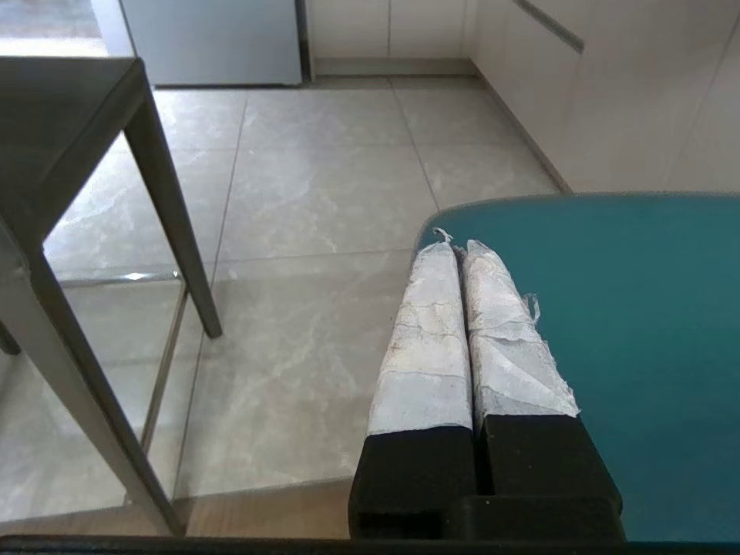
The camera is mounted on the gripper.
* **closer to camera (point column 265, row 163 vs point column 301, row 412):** point column 301, row 412
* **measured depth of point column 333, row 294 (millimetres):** 1199
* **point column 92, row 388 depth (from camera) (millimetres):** 558
